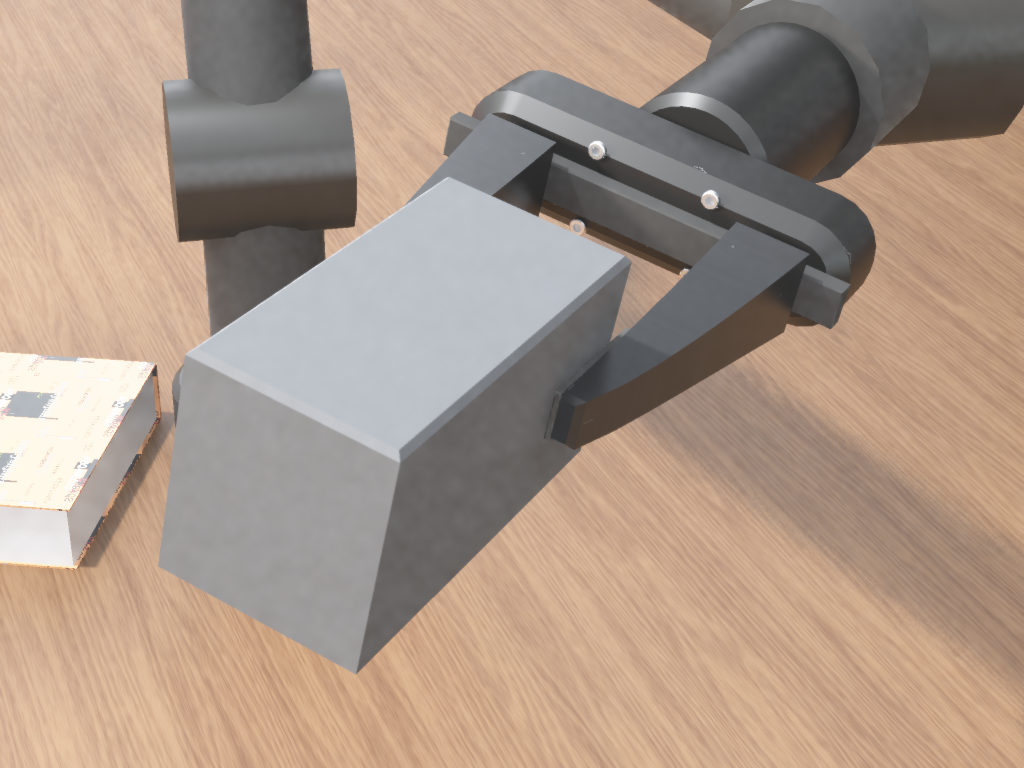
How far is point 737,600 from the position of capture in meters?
0.90

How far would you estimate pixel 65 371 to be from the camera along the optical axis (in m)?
1.02

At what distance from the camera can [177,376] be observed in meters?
1.01

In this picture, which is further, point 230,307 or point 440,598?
point 230,307

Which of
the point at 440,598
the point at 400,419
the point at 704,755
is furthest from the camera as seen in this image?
the point at 440,598

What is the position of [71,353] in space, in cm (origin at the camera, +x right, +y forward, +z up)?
(-24.6, 110.5, 1.7)

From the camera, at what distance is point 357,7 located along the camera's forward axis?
1624mm

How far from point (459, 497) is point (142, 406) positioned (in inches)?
24.78

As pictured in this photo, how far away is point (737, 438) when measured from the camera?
1.03 metres

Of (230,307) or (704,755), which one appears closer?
(704,755)

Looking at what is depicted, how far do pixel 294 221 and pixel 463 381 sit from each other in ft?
1.84

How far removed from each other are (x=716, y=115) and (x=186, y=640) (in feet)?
1.42

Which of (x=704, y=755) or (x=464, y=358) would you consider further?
(x=704, y=755)

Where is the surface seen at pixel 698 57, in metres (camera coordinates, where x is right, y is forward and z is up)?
(0.144, 1.525, 0.252)

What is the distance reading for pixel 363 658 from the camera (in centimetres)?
40.1

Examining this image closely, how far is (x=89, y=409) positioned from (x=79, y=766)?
235 mm

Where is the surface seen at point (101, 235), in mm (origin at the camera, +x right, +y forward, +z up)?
(-257, 1240, 93)

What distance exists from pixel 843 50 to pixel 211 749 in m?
0.40

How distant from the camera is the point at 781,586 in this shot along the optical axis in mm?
913

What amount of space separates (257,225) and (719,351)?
1.619ft

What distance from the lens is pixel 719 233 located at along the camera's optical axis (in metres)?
0.52

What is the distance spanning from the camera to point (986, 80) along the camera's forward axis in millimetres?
639

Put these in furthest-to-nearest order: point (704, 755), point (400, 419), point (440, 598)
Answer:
point (440, 598)
point (704, 755)
point (400, 419)
